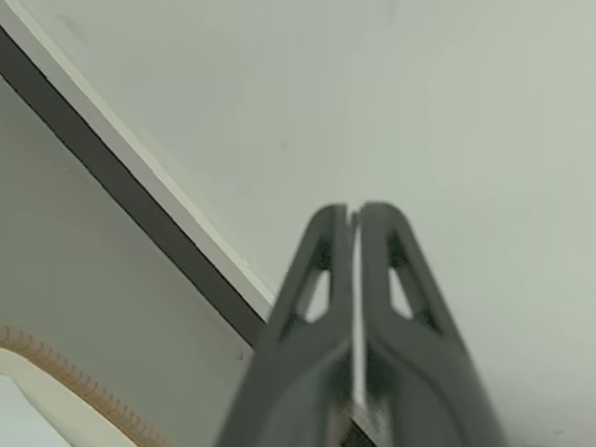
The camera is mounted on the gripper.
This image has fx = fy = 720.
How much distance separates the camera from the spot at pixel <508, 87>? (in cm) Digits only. 61.4
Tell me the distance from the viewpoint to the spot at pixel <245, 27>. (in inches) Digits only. 24.8
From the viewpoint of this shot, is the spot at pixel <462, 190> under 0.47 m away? nope
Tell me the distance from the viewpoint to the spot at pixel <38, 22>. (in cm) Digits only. 66.8
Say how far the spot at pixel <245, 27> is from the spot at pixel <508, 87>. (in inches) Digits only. 9.4
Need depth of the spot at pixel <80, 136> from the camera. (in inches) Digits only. 28.8
